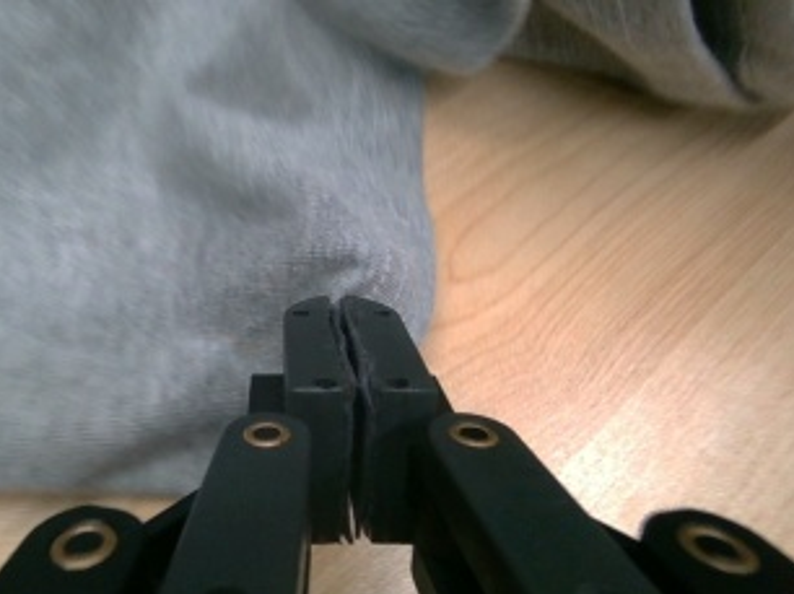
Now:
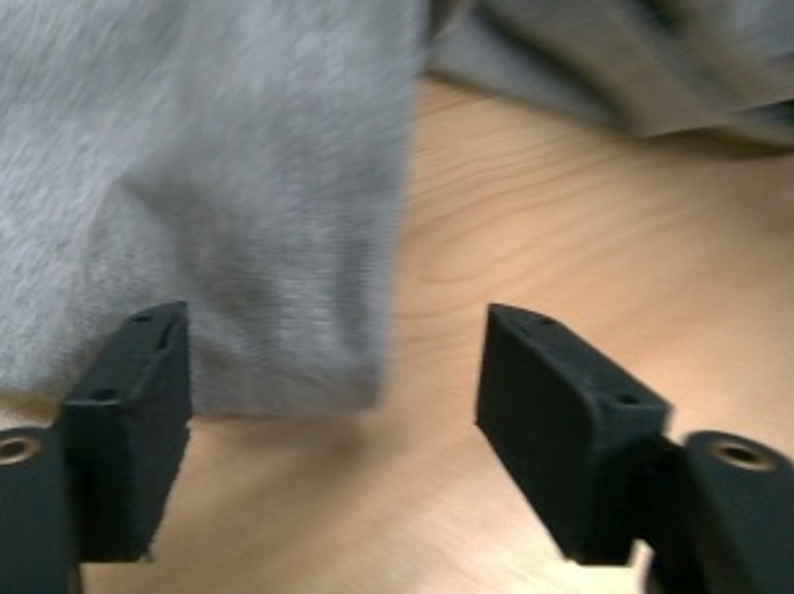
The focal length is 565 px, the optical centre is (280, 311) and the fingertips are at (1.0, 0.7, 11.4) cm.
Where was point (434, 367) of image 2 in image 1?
[476, 379]
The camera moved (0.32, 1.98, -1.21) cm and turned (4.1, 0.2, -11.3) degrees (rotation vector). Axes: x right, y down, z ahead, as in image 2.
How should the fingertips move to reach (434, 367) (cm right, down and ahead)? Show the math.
Same point in image 1: (476, 379)
Lens distortion: small
With the camera's turn undone = (476, 379) rotated by (-4.1, -0.2, 11.3) degrees = (455, 458)
Disparity in y = 458 - 367 = 91 px
Pixels from centre = 458 - 311 = 147 px
Depth = (focal length * move down - pixels from centre * move ahead) / disparity = (565 * 1.98 - 147 * (-1.21)) / 91 = (1118.7 - (-177.87)) / 91 = 1296.57 / 91 = 14.2 cm
Right of the camera = (x - centre x) * depth / focal length = (434 - 280) * 14.2 / 565 = 3.9 cm
Down from the camera = (y - centre y) * depth / focal length = (367 - 311) * 14.2 / 565 = 1.4 cm
Offset = (right, down, depth) - fingertips = (3.9, 1.4, 14.2) - (1.0, 0.7, 11.4) = (2.9, 0.7, 2.8) cm
Between the fingers? no
